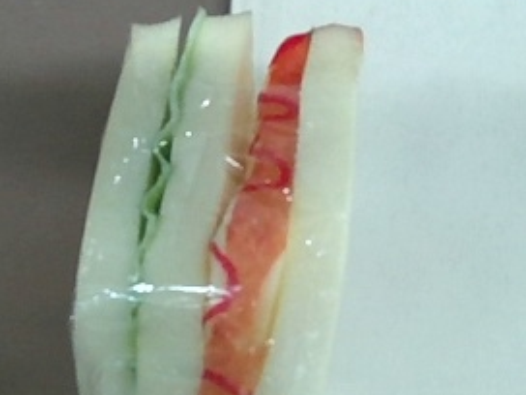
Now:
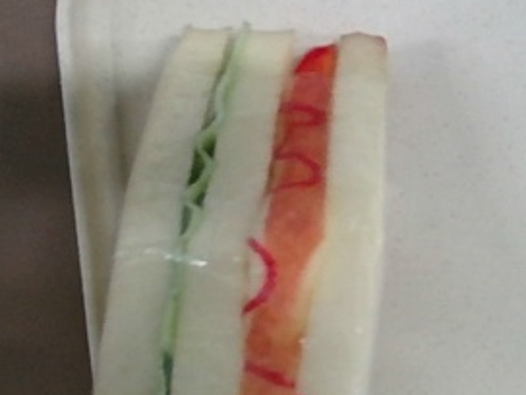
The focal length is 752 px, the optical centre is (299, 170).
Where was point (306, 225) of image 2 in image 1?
moved
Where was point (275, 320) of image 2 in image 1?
moved
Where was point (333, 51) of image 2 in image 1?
moved
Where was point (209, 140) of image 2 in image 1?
moved
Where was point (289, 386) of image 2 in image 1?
moved
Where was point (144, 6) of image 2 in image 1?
out of view
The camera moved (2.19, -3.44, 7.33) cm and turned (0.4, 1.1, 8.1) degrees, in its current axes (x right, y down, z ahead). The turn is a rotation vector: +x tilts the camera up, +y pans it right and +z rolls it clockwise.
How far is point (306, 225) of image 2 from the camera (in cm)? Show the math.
Match in image 1: it moved, so can't triangulate
Depth by eye ~ 14.2 cm
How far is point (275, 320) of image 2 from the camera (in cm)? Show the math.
Match in image 1: it moved, so can't triangulate
Depth by eye ~ 13.5 cm
